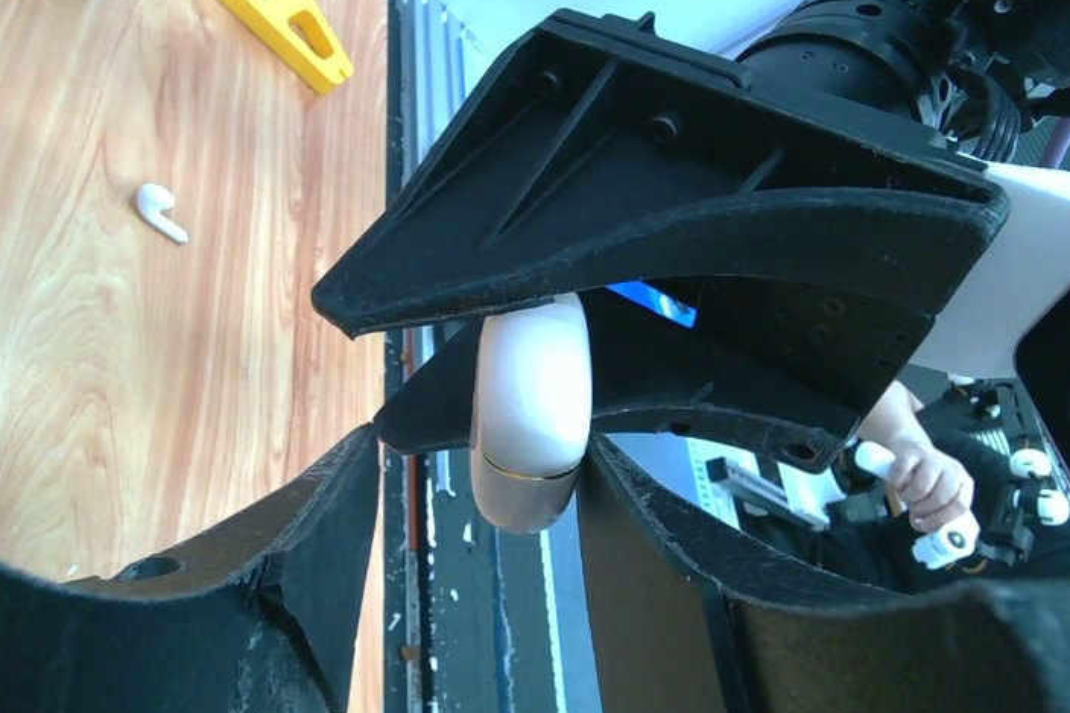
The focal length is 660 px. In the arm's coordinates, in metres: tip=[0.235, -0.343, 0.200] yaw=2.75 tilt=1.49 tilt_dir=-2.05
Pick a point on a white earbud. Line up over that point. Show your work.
White earbud: pixel (155, 199)
Spot straight below the gripper: (476, 438)
Offset right in the picture ≈ -0.038 m
Offset up in the picture ≈ 0.171 m
Picture right, in the arm's axes = (cos(yaw), sin(yaw)) = (cos(2.75), sin(2.75)) = (-0.924, 0.382)
Picture up, in the arm's axes = (-sin(yaw), cos(yaw)) = (-0.382, -0.924)
Move = offset right · picture right + offset up · picture up = -0.038 · (-0.924, 0.382) + 0.171 · (-0.382, -0.924) = (-0.030, -0.173) m
New position = tip + move = (0.235, -0.343) + (-0.030, -0.173) = (0.205, -0.516) m
Distance to move = √((-0.030)² + (-0.173)²) = 0.176 m
Already lined up (within 0.02 m)? 0.176 ≥ 0.02, so no
